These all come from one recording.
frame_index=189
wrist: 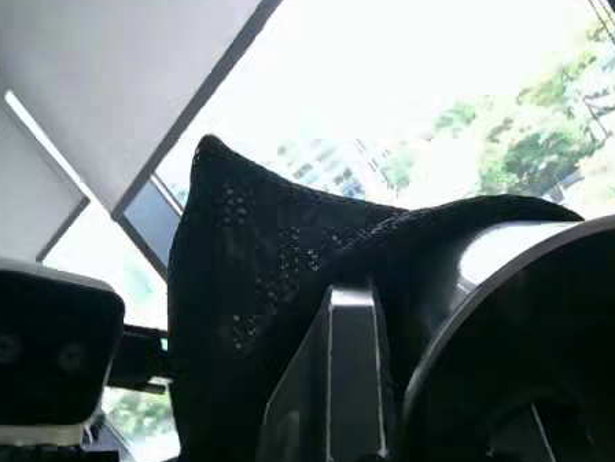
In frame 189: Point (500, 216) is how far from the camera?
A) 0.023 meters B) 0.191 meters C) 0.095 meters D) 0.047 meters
C
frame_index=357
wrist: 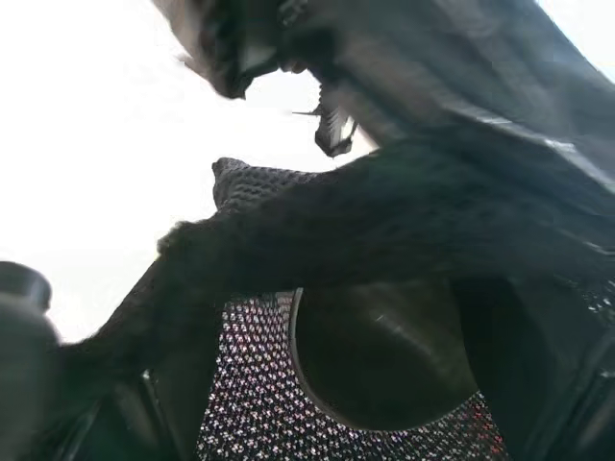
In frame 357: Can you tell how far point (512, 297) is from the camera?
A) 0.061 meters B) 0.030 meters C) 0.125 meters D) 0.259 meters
A
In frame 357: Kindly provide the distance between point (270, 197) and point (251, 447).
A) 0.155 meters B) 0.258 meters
A
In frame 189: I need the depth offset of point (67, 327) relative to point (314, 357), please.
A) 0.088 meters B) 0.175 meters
A
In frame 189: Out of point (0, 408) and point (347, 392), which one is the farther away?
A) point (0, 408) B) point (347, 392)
A
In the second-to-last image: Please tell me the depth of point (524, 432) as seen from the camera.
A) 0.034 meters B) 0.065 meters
B
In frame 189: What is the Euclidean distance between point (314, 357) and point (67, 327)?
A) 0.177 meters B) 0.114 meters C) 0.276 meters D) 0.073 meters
B
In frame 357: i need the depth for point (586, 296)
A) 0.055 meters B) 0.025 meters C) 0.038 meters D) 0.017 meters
A
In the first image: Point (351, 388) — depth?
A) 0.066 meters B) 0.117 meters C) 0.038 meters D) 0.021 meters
A
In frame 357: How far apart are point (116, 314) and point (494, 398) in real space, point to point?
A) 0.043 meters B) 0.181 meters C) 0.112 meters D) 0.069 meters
D
